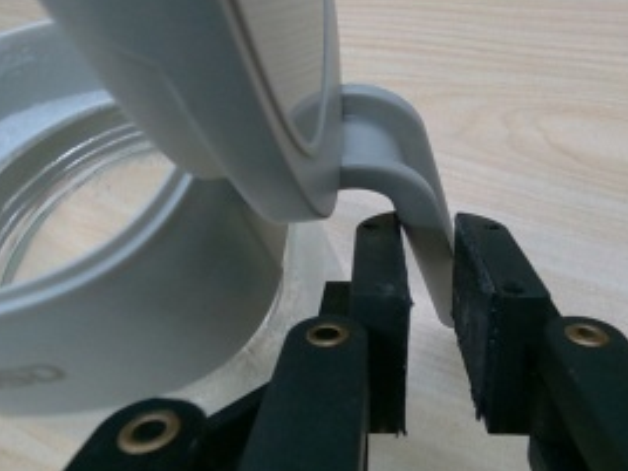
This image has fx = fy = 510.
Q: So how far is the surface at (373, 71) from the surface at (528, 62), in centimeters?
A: 7.4 cm
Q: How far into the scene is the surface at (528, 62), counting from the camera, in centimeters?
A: 22.4 cm
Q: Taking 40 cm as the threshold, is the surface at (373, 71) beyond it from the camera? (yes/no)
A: No
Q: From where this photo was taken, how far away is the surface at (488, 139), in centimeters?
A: 20.4 cm
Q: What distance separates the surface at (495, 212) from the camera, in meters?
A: 0.182 m
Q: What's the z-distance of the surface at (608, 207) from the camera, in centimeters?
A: 16.9 cm
